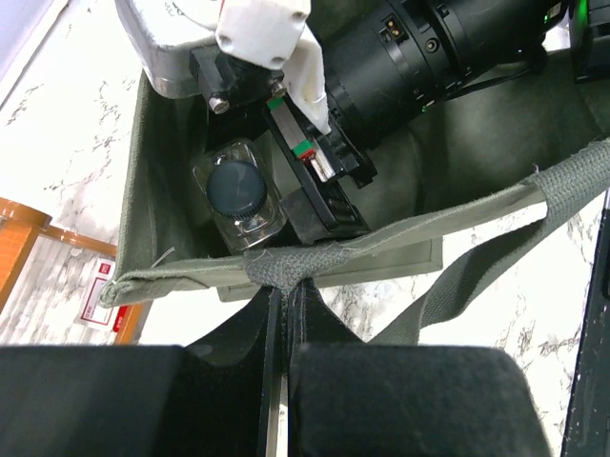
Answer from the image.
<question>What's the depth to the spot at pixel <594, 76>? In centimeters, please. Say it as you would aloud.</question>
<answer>Fifteen centimetres.</answer>
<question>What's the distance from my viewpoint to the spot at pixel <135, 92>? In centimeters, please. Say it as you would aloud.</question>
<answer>Forty-five centimetres.</answer>
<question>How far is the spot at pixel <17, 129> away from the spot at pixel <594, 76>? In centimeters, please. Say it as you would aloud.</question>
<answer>Fifty-four centimetres.</answer>
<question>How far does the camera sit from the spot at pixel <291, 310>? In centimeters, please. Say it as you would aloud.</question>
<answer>Ten centimetres.</answer>
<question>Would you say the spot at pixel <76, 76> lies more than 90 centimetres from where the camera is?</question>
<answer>No.</answer>
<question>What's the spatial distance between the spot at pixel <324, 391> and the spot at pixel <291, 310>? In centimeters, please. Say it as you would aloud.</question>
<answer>Seven centimetres.</answer>
